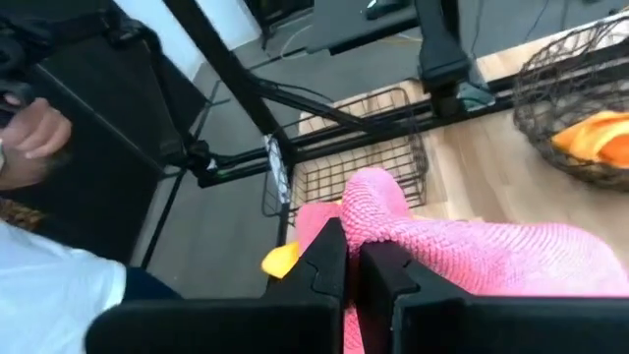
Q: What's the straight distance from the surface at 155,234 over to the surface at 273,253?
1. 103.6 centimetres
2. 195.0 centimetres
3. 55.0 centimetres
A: 2
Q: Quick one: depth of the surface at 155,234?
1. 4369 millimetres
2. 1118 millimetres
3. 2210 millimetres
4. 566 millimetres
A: 3
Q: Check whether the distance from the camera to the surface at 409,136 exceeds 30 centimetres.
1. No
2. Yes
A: 2
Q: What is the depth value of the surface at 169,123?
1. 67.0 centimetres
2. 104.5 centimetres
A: 1
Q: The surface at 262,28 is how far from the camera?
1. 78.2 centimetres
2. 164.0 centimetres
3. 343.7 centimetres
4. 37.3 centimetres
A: 3
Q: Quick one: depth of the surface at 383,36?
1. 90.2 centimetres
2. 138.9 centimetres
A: 1
